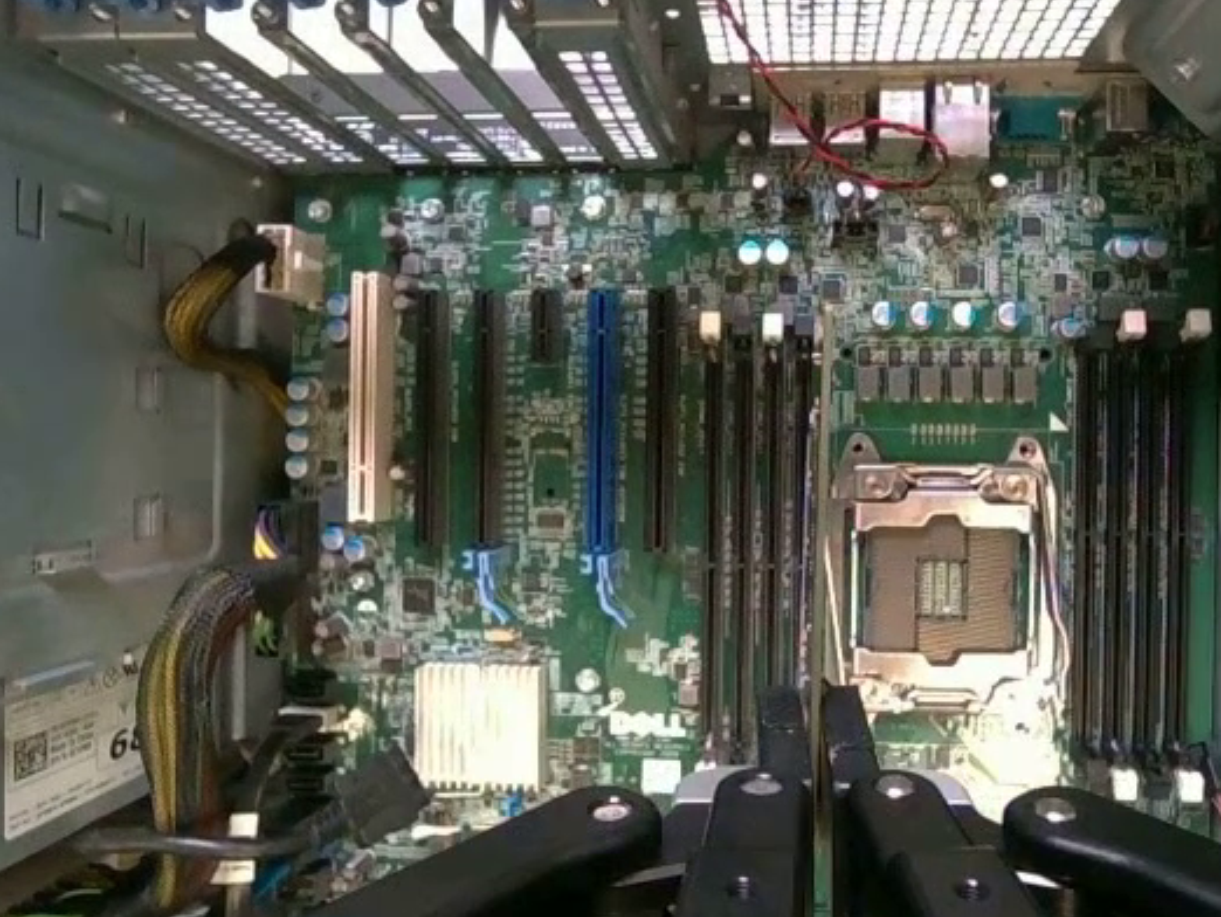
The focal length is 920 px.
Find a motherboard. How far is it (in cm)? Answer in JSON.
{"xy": [656, 447], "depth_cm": 30.9}
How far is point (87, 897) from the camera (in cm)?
26.8
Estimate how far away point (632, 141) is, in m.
0.289
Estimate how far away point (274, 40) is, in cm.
22.3
